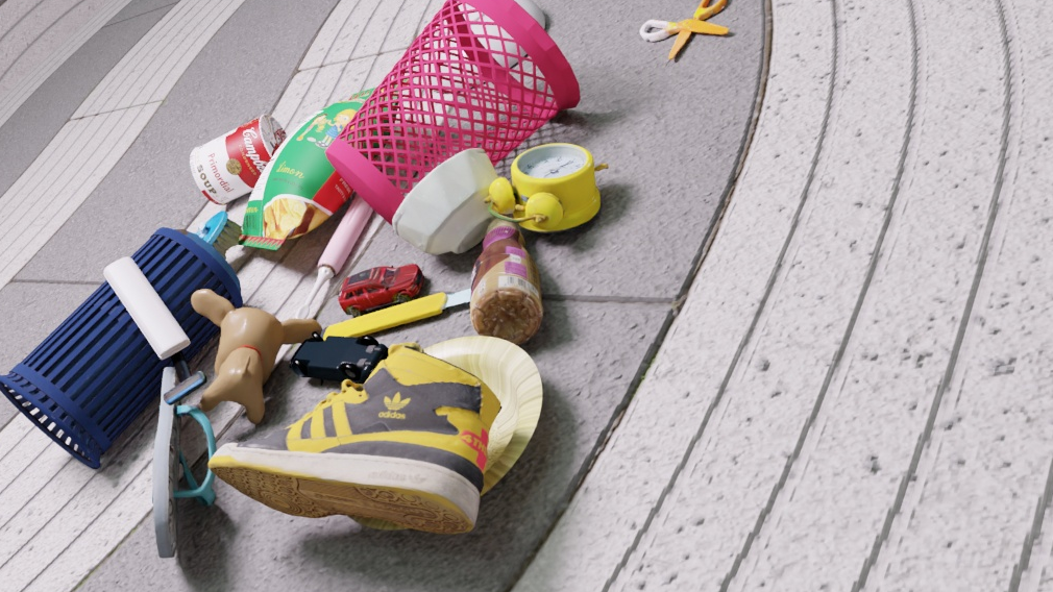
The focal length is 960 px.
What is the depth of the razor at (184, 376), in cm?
91.9
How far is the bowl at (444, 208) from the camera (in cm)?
92.5
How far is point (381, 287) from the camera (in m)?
0.931
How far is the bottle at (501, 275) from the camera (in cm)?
84.1
